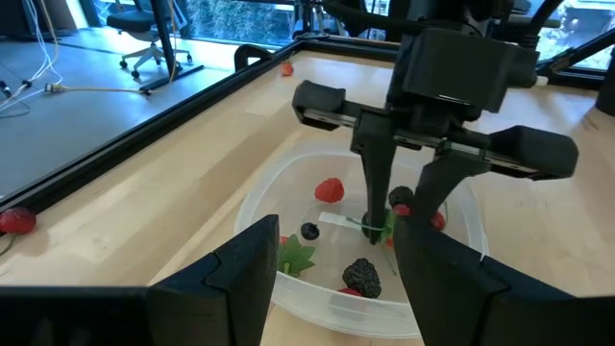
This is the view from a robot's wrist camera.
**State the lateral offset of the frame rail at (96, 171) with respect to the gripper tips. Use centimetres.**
23.6 left

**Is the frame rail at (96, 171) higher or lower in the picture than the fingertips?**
higher

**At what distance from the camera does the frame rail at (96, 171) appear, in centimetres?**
32.4

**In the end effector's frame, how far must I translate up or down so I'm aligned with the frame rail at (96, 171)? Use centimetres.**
5.1 down

